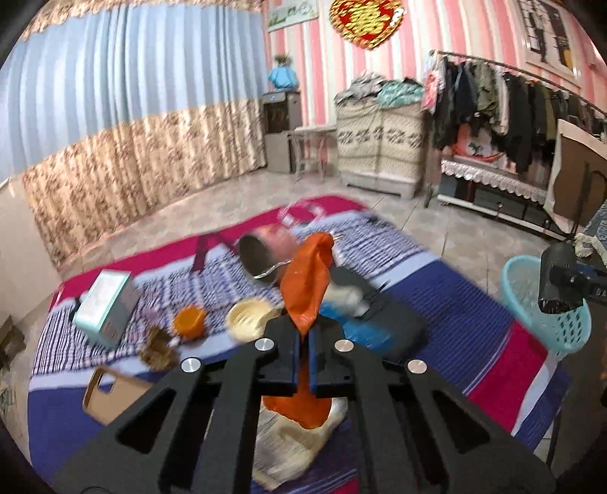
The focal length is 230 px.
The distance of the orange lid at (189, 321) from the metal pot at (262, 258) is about 128 millimeters.
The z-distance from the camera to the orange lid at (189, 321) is 245 millimeters.
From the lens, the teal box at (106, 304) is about 225 millimeters away.
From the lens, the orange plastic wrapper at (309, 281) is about 101 millimeters away.
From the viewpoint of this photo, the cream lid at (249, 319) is 269 millimeters away.
